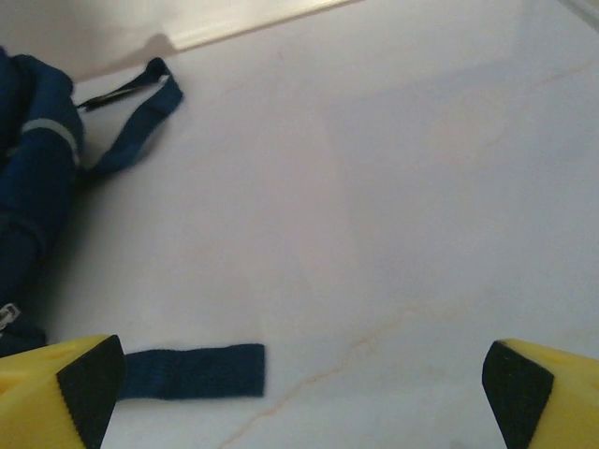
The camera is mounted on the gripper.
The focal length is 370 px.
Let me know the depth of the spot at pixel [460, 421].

141 mm

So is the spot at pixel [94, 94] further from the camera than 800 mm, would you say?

no

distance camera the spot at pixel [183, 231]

247 mm

